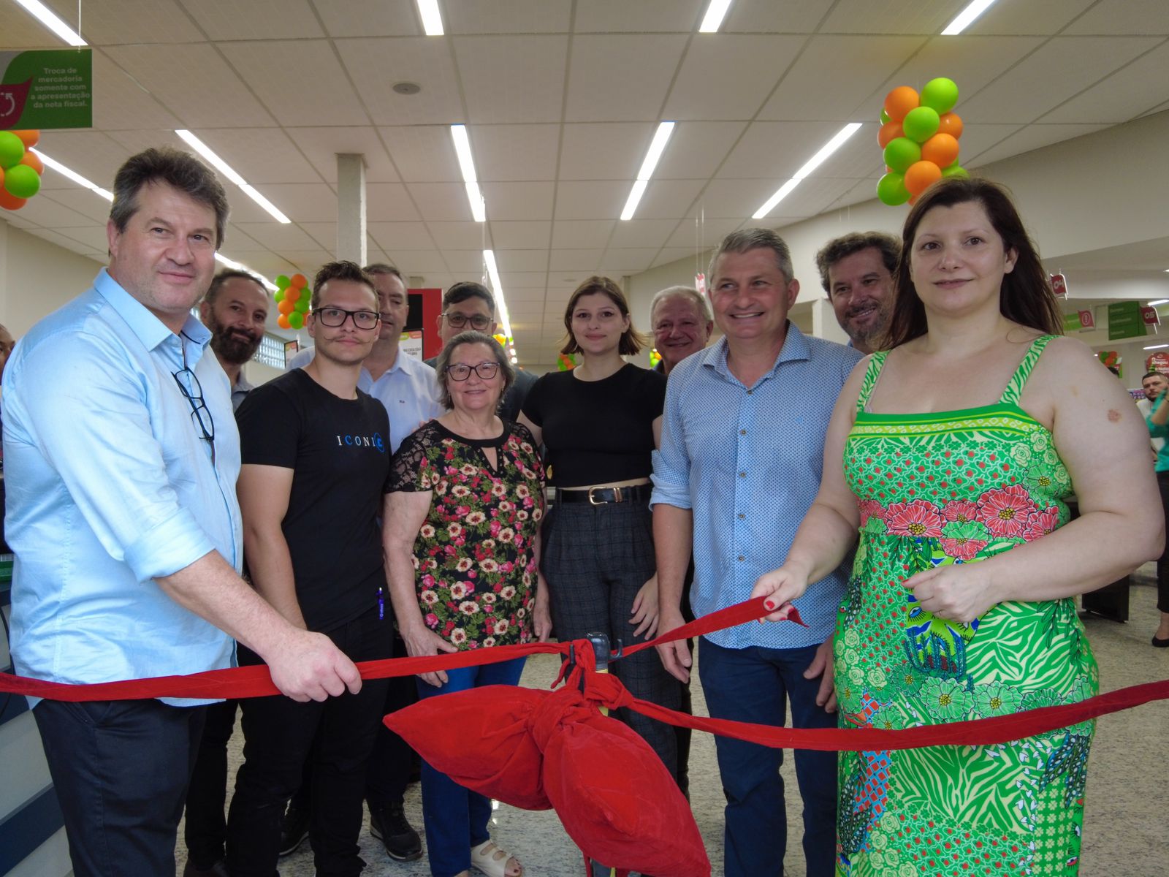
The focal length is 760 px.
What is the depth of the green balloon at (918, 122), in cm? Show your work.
Edge pixels: (901, 125), (939, 125)
True size ≈ 24.6 cm
Size in the image = 939 − 901 = 38 px
Depth = focal length × true size ÷ size in the image = 760 × 24.6 ÷ 38 = 492.0 cm
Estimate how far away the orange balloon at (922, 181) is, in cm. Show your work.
Edge pixels: (905, 188), (936, 164)
True size ≈ 25.1 cm
Size in the image = √((936 − 905)² + (188 − 164)²) = 39 px
Depth = focal length × true size ÷ size in the image = 760 × 25.1 ÷ 39 = 489.1 cm
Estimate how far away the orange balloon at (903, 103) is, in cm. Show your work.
Edge pixels: (884, 103), (919, 103)
True size ≈ 23.9 cm
Size in the image = 919 − 884 = 35 px
Depth = focal length × true size ÷ size in the image = 760 × 23.9 ÷ 35 = 519.0 cm
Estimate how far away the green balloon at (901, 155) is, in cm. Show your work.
Edge pixels: (883, 155), (921, 155)
True size ≈ 25.1 cm
Size in the image = 921 − 883 = 38 px
Depth = focal length × true size ÷ size in the image = 760 × 25.1 ÷ 38 = 502.0 cm
